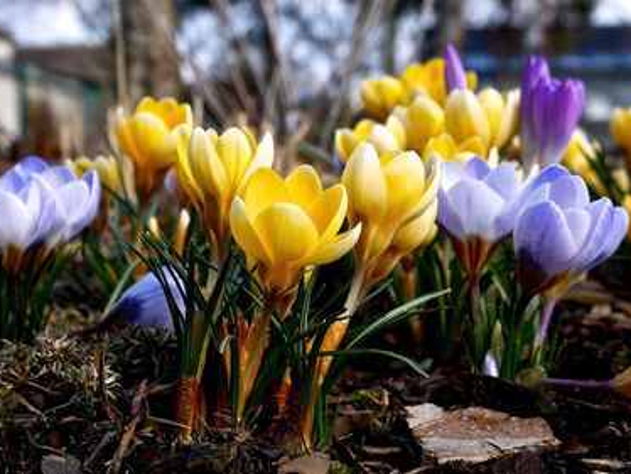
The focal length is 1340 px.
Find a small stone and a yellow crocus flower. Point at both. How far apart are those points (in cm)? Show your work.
Small stone: at (476, 434), depth ≈ 44.4 cm
Yellow crocus flower: at (385, 198), depth ≈ 40.4 cm
Difference across the image ≈ 8.3 cm
Depth difference = 44.4 - 40.4 = 4.0 cm
Distance = √(difference across the image² + depth difference²) = √(8.3² + 4.0²) = 9.2 cm
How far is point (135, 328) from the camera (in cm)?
46.4
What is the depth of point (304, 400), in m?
0.419
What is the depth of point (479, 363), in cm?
47.6
